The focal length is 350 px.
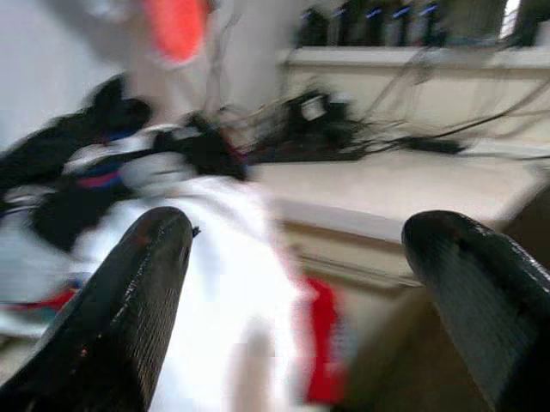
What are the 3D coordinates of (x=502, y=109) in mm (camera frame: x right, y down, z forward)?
(537, -216, 807)

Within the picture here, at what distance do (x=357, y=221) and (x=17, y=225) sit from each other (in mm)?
390

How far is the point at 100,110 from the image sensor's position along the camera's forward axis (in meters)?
0.332

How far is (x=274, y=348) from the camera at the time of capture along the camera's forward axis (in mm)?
225

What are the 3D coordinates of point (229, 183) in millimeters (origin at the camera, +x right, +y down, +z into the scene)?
(-35, -15, 284)

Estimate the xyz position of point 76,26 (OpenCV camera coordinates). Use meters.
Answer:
(-0.253, -0.229, 0.453)

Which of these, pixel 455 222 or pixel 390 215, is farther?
pixel 390 215

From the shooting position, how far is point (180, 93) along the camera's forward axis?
24.95 inches

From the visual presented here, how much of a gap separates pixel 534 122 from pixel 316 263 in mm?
657

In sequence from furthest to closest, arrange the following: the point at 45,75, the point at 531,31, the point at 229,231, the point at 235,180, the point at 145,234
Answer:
the point at 531,31 → the point at 45,75 → the point at 235,180 → the point at 229,231 → the point at 145,234

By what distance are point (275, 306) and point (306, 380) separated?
7.2cm

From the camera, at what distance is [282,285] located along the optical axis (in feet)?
0.786

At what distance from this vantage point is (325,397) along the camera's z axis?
26.2cm

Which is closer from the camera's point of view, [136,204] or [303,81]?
[136,204]

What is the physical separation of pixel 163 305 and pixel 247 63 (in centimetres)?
80.3

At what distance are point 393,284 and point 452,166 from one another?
0.374m

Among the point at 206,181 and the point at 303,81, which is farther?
the point at 303,81

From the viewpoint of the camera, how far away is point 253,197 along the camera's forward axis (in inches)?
10.87

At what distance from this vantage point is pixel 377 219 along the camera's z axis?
1.582 feet

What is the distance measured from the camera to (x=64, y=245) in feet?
0.754

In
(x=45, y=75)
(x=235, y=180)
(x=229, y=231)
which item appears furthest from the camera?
(x=45, y=75)

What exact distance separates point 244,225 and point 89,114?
197 mm

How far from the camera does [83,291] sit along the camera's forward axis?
0.062 m
